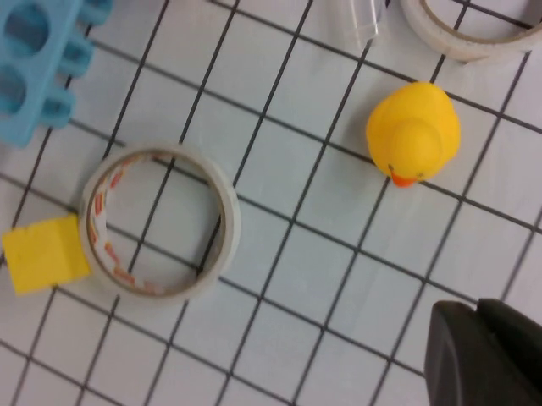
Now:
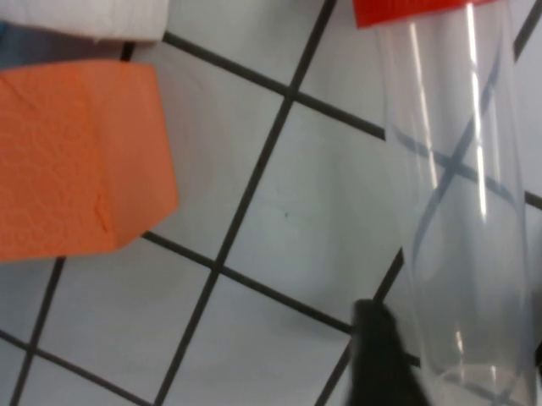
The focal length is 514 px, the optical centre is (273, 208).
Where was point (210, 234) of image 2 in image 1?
[234, 26]
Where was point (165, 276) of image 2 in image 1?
[211, 49]
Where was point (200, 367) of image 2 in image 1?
[226, 95]
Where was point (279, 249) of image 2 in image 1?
[266, 29]
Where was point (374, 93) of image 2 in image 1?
out of view
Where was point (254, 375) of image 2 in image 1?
[253, 95]
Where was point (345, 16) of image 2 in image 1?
out of view
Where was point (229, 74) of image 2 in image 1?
out of view
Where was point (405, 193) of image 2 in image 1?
out of view
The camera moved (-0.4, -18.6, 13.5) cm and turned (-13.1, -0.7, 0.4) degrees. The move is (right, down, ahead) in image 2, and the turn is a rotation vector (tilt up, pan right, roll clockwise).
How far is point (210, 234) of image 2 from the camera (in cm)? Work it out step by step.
Same point in image 1: (234, 26)
Lens distortion: small
Without the rotation = (234, 26) rotated by (13.1, 0.7, -0.4) degrees = (234, -120)
Parallax in y = -120 - 234 = -354 px
Pixels from centre = -120 - 208 = -328 px
Depth = (focal length * move down - pixels from centre * move ahead) / parallax = (514 * (-18.6) - (-328) * 13.5) / (-354) = (-9560.4 - (-4428)) / (-354) = -5132.4 / (-354) = 14.5 cm
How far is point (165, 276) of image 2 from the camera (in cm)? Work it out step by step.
Same point in image 1: (211, 49)
Lens distortion: small
Without the rotation = (211, 49) rotated by (13.1, 0.7, -0.4) degrees = (209, -91)
Parallax in y = -91 - 276 = -367 px
Pixels from centre = -91 - 208 = -299 px
Depth = (focal length * move down - pixels from centre * move ahead) / parallax = (514 * (-18.6) - (-299) * 13.5) / (-367) = (-9560.4 - (-4036.5)) / (-367) = -5523.9 / (-367) = 15.1 cm
